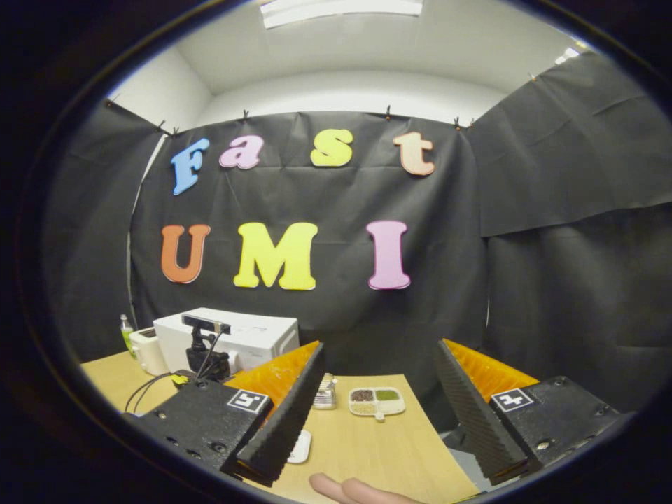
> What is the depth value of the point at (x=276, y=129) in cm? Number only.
98.7
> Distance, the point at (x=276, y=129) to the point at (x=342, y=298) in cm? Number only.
97.3
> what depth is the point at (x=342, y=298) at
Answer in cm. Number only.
86.5
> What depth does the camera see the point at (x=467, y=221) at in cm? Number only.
85.9
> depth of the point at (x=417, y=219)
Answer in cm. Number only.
86.8
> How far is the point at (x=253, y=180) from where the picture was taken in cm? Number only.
96.1
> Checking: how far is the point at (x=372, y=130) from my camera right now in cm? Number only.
95.9
